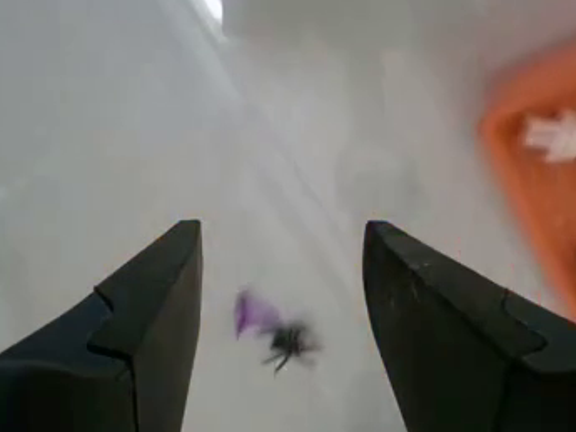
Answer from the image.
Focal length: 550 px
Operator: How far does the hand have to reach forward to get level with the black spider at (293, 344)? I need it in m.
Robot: 0.138
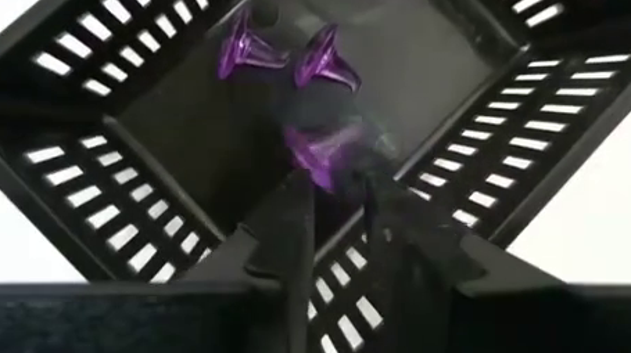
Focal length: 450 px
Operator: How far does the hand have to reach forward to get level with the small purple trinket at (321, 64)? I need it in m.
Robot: 0.050
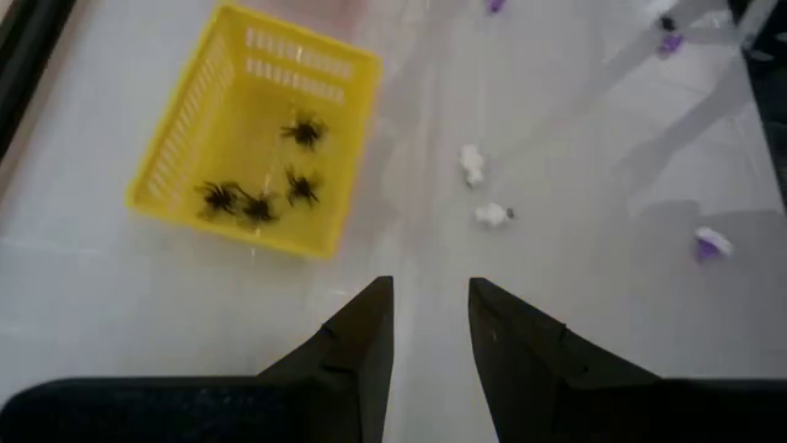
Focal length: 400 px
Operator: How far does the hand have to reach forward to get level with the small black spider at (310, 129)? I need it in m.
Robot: 0.212
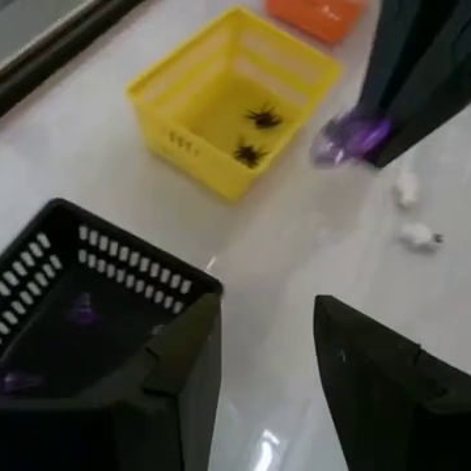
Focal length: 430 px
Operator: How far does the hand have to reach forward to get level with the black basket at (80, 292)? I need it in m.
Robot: 0.142
